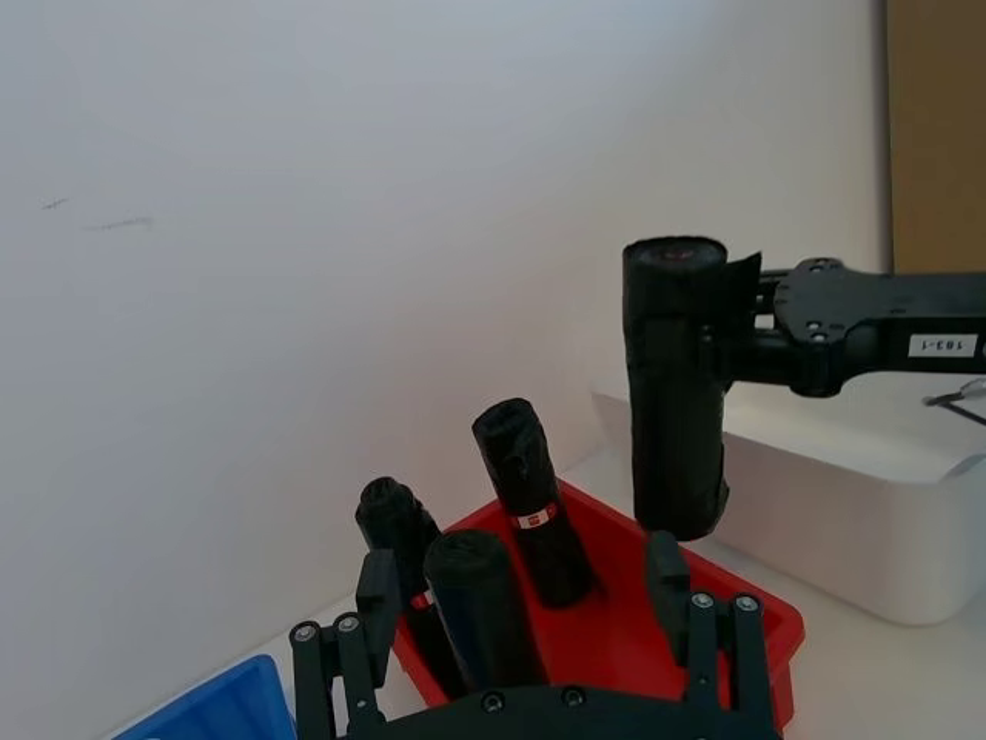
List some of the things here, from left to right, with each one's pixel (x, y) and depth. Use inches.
- red plastic bin: [612, 639]; 16.5 in
- white plastic bin: [871, 495]; 12.8 in
- brown cardboard box: [937, 48]; 27.2 in

